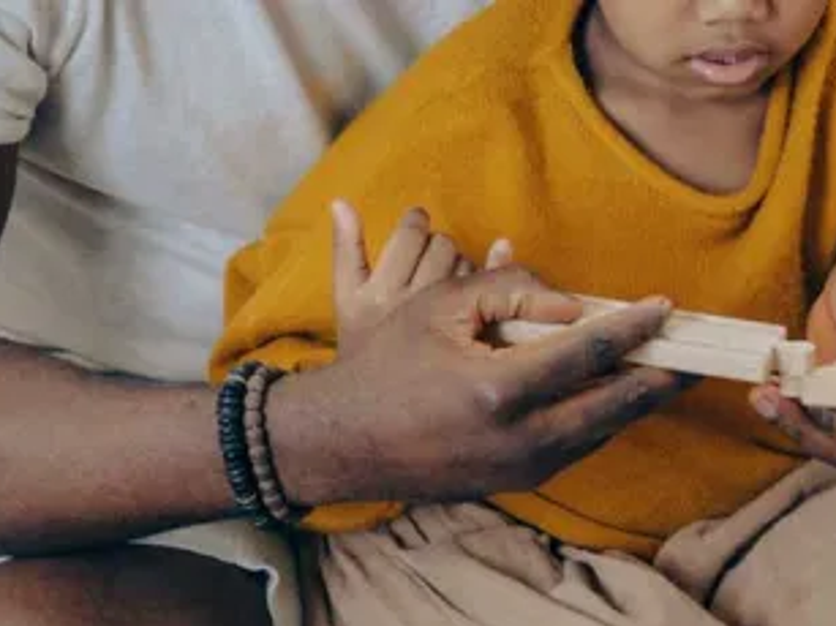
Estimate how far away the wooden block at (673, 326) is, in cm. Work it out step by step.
Edge pixels: (586, 310), (785, 340)
Physical size ≈ 7.7 cm
Size in pixels = sqrt((785 - 586)^2 + (340 - 310)^2) = 201 px
Focal length ≈ 3170 px
Depth = focal length * physical size / size in pixels = 3170 * 7.7 / 201 = 121.4 cm
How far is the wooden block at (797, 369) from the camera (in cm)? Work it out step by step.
Edge pixels: (794, 340), (794, 398)
Physical size ≈ 2.2 cm
Size in pixels = 398 - 340 = 58 px
Depth = focal length * physical size / size in pixels = 3170 * 2.2 / 58 = 120.2 cm
